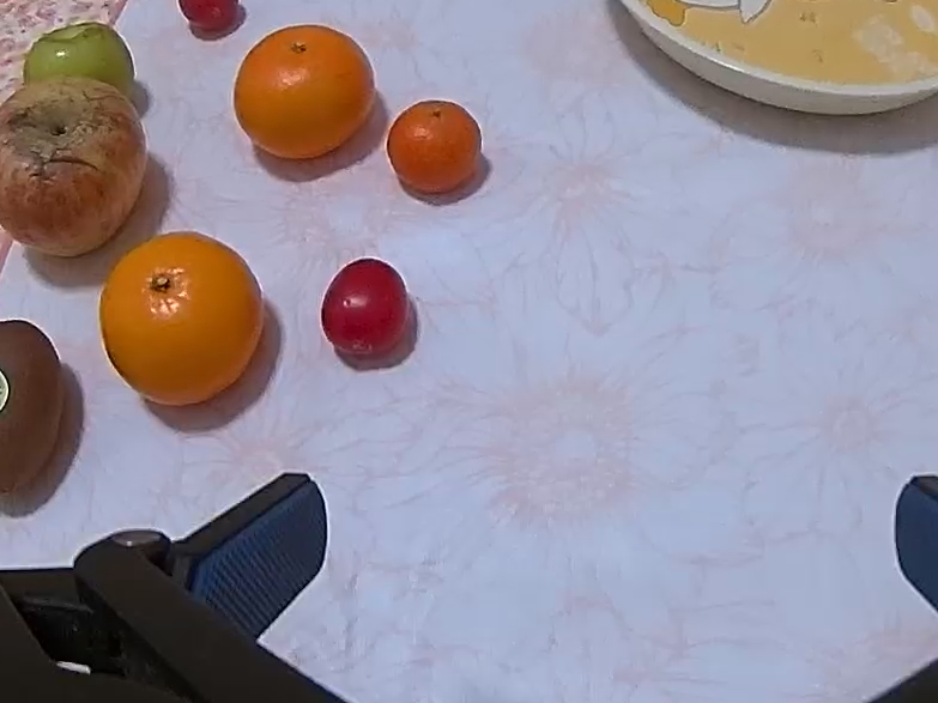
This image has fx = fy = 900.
If this photo were printed mirror-reversed across a two-page spread, which page would the brownish apple be on, right or left?
=> right
After setting the jaws for the small red tomato seen at (364, 310) and then reaching for the brownish apple, is the jaw gap too wide or too narrow?
=> too narrow
Would the small red tomato seen at (364, 310) slide through a gap that the brownish apple only barely fits through?
=> yes
In the camera view, does sliding the small red tomato seen at (364, 310) away from the brownish apple mean moving it right or left?
=> right
With image rows numbered from the top starting at zero, is the row number of the small red tomato seen at (364, 310) larger than that of the brownish apple?
=> yes
